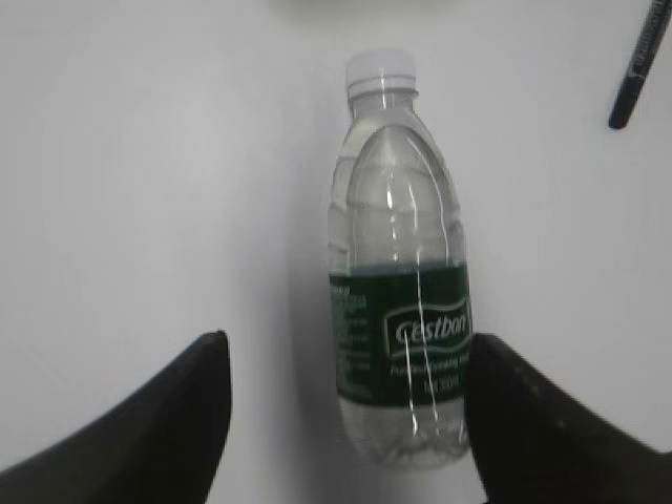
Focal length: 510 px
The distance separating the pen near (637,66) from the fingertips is 239 millimeters.
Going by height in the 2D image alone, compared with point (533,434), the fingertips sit higher.
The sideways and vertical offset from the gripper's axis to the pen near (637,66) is 150 millimeters right and 57 millimeters up.
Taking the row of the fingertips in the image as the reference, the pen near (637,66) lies above it.
